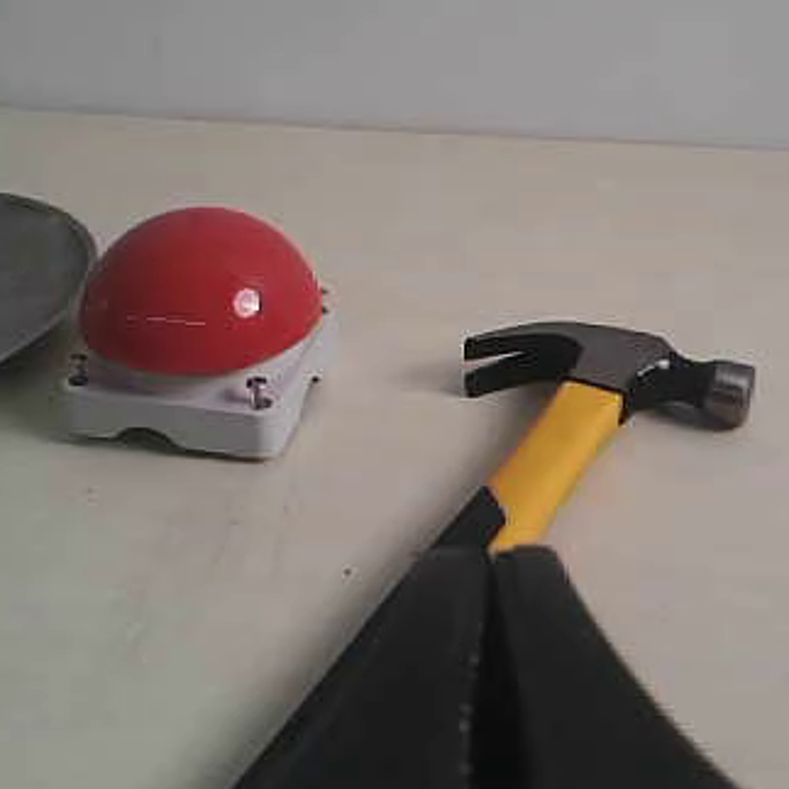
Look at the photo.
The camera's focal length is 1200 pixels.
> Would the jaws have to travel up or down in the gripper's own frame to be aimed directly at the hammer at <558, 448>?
It's down.
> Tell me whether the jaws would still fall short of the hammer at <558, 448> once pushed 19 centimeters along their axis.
Yes.
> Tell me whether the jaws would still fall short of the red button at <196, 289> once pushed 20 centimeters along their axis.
Yes.
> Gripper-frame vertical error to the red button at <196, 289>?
It's 0.072 meters down in the gripper's frame.
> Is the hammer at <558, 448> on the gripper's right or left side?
The answer is right.
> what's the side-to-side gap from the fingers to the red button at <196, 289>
0.098 meters left, more or less.
